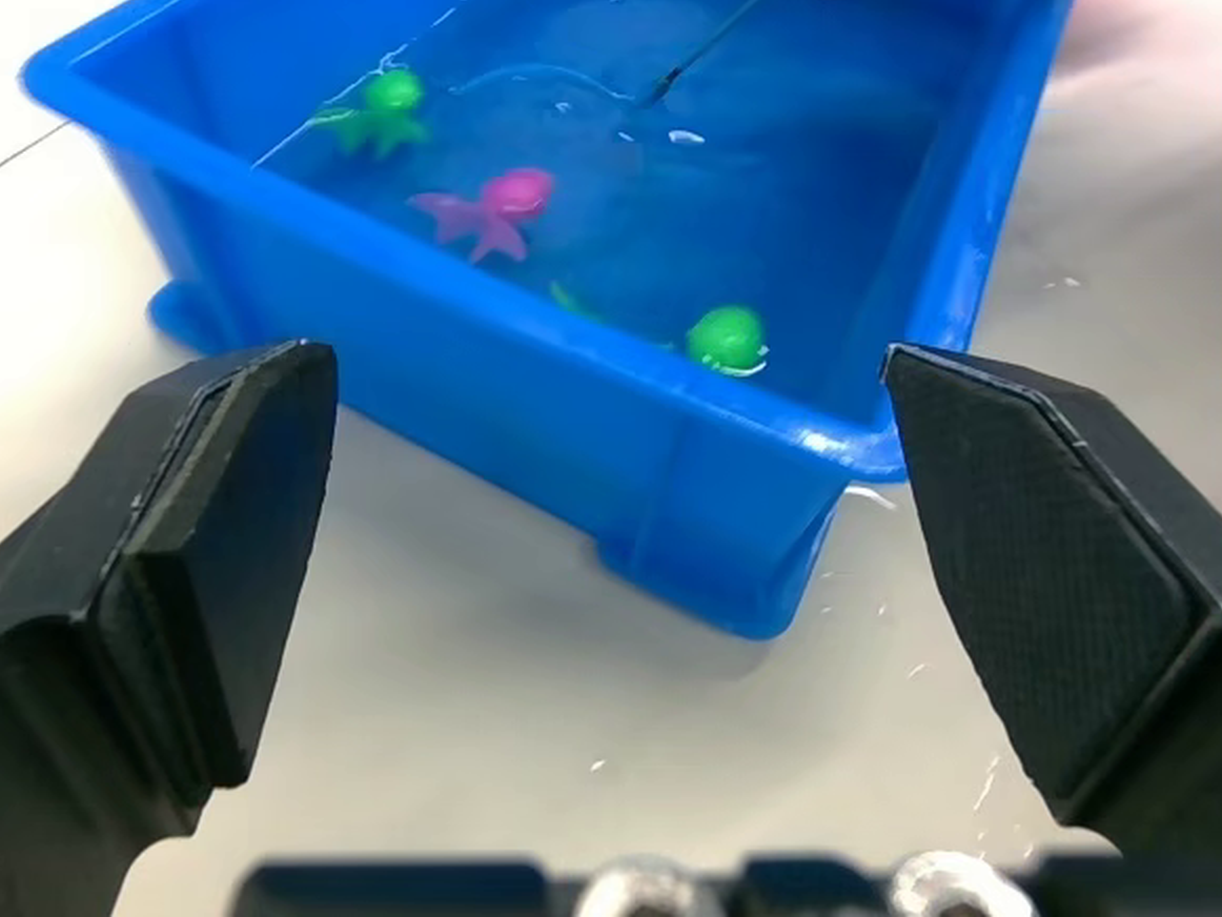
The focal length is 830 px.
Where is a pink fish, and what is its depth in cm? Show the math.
Pixel: (514, 196)
Endpoints: (435, 236), (545, 207)
Apparent size = sqrt((545 - 435)^2 + (236 - 207)^2) = 114 px
True size ≈ 3.3 cm
Depth = focal length * true size / apparent size = 830 * 3.3 / 114 = 24.0 cm
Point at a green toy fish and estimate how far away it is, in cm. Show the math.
Pixel: (383, 127)
Endpoints: (339, 139), (422, 98)
Apparent size = sqrt((422 - 339)^2 + (139 - 98)^2) = 93 px
True size ≈ 3.0 cm
Depth = focal length * true size / apparent size = 830 * 3.0 / 93 = 26.8 cm
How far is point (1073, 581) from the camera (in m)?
0.07
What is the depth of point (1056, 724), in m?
0.07
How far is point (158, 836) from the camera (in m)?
0.07
